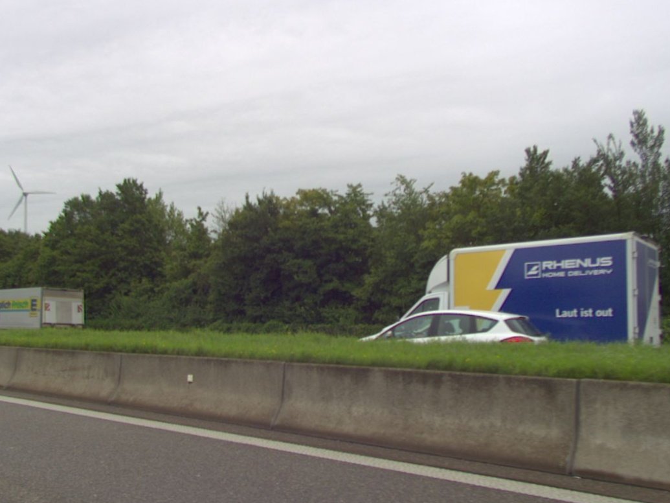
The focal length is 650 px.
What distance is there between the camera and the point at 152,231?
6607 centimetres

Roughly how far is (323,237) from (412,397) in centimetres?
3931

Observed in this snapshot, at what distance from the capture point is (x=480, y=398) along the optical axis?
6.42m

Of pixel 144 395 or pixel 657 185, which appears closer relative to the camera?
pixel 144 395

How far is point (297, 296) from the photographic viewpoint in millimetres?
47316

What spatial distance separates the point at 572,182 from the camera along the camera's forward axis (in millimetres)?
40436

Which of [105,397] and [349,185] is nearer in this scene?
[105,397]

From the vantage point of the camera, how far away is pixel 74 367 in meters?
10.8

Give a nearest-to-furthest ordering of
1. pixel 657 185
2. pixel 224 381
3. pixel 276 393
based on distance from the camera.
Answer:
pixel 276 393 → pixel 224 381 → pixel 657 185

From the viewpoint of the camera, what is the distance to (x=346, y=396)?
288 inches

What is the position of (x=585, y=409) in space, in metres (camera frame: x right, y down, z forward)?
(2.19, 1.36, 5.80)

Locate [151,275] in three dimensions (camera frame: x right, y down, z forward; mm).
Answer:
(-18818, 2360, 64938)

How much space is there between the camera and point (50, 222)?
72.7 m

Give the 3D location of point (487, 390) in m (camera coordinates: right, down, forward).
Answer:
(1.48, 1.33, 6.37)

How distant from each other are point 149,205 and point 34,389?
59.4m

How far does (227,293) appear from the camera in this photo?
51047mm

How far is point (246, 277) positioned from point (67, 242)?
29771mm

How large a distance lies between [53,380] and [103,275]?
55.7 metres

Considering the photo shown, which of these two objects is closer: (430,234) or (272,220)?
(430,234)

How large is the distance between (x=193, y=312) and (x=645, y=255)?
44.3 m

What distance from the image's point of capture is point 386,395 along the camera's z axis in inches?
278

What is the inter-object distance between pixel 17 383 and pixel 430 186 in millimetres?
36023

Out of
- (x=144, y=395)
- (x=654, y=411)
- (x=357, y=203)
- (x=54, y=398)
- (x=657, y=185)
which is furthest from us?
(x=357, y=203)
